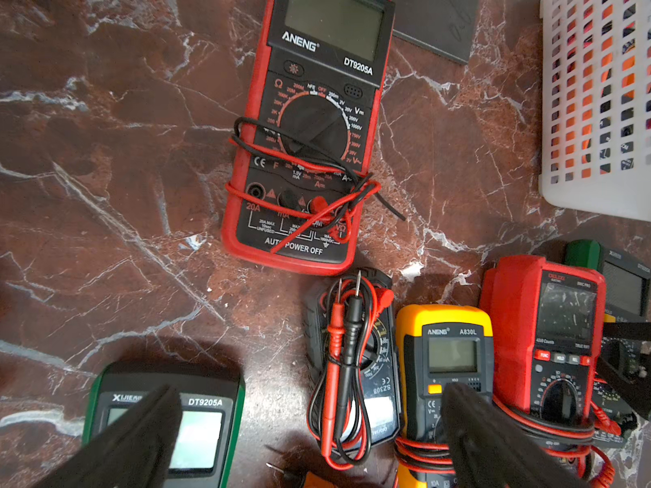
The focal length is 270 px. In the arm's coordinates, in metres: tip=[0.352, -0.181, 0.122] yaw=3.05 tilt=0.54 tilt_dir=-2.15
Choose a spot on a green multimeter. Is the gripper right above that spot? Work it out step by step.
Green multimeter: pixel (210, 393)
Where the gripper would land: (269, 316)
Offset right in the image ≈ -0.040 m
Offset up in the image ≈ -0.036 m
Image right, in the arm's axes = (cos(yaw), sin(yaw)) = (cos(3.05), sin(3.05)) = (-0.996, 0.091)
Image up, in the arm's axes = (-sin(yaw), cos(yaw)) = (-0.091, -0.996)
Move = offset right * image right + offset up * image up = -0.040 * (-0.996, 0.091) + (-0.036) * (-0.091, -0.996) = (0.043, 0.032) m
Target = tip + move = (0.352, -0.181) + (0.043, 0.032) = (0.395, -0.149) m
Length of the move = sqrt(0.043^2 + 0.032^2) = 0.054 m
Lined up (within 0.02 m)? 0.054 >= 0.02, so no
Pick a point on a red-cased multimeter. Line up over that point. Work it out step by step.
Red-cased multimeter: pixel (543, 300)
Where the gripper would land: (269, 316)
Offset right in the image ≈ 0.199 m
Offset up in the image ≈ 0.008 m
Image right, in the arm's axes = (cos(yaw), sin(yaw)) = (cos(3.05), sin(3.05)) = (-0.996, 0.091)
Image up, in the arm's axes = (-sin(yaw), cos(yaw)) = (-0.091, -0.996)
Move = offset right * image right + offset up * image up = 0.199 * (-0.996, 0.091) + 0.008 * (-0.091, -0.996) = (-0.199, 0.010) m
Target = tip + move = (0.352, -0.181) + (-0.199, 0.010) = (0.153, -0.171) m
Length of the move = sqrt((-0.199)^2 + 0.010^2) = 0.199 m
Lined up already (within 0.02 m)? 0.199 >= 0.02, so no
